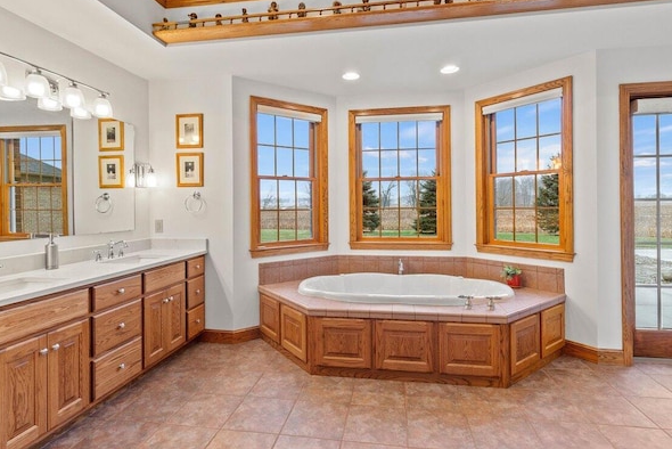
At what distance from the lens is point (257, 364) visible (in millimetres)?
3017

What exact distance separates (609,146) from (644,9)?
955 mm

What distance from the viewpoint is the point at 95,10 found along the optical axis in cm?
233

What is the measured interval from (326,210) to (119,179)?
1.91 metres

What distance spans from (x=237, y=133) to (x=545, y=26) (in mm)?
2544

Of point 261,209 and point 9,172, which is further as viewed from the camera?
point 261,209

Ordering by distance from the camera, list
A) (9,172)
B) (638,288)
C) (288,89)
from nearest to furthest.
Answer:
(9,172)
(638,288)
(288,89)

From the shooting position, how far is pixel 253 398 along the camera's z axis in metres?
2.49

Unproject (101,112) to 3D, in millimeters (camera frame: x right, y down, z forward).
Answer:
(-1786, -856, 2875)

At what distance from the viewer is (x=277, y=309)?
10.7 feet

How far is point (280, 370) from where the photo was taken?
2.89 meters

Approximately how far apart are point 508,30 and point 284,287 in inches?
105

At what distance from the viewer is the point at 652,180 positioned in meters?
3.04

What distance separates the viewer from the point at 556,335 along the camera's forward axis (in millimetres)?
3052

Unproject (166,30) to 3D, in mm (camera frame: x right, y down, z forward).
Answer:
(-1217, -1398, 2705)

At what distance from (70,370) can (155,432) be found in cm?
57

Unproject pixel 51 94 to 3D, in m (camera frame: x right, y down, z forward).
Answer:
(-1.90, -0.87, 2.52)

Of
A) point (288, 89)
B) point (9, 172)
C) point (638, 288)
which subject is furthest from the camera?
point (288, 89)

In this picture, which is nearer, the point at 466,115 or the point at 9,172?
the point at 9,172

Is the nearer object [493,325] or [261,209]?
[493,325]

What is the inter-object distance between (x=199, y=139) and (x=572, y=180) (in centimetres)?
323

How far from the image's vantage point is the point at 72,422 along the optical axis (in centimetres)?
219

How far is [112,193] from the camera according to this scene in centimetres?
311
